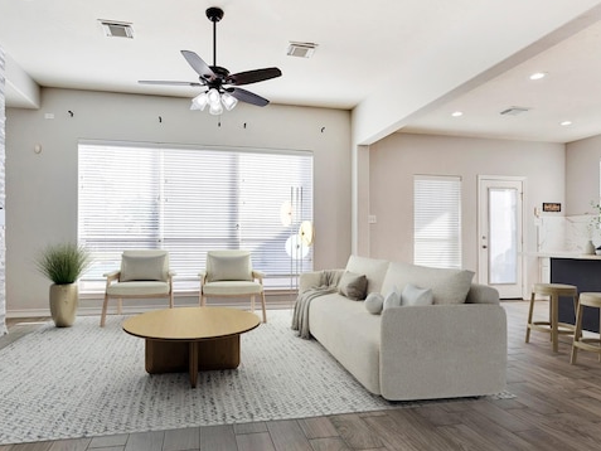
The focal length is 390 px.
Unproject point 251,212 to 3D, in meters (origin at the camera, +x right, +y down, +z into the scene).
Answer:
(-0.73, -0.19, 5.66)

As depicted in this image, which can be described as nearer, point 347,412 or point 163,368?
point 347,412

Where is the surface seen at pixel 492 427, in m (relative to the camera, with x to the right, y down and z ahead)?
(1.05, 1.13, 2.27)

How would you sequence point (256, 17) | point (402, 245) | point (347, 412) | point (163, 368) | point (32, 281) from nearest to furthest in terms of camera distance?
1. point (347, 412)
2. point (163, 368)
3. point (256, 17)
4. point (32, 281)
5. point (402, 245)

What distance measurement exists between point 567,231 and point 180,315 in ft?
23.6

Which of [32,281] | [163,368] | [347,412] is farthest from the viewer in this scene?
[32,281]

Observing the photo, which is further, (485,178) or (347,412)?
(485,178)

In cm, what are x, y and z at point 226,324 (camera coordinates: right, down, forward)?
(-57, 75, 290)

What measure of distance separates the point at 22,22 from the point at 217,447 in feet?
12.9

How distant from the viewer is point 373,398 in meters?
2.59

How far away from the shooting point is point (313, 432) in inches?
83.4

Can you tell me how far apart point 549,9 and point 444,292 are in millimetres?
1995

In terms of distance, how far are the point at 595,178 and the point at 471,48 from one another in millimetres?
4957

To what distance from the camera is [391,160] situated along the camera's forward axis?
6.64m

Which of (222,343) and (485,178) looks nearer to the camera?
(222,343)

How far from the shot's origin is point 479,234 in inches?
277

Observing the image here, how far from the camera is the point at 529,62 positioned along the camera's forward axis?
4.15 metres

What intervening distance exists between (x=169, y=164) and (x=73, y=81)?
1.54m

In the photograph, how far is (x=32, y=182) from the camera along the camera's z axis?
483cm

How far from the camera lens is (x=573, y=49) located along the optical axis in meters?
3.91

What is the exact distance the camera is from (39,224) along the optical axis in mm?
4846

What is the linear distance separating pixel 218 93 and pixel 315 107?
2965 mm

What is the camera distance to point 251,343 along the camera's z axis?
379 centimetres
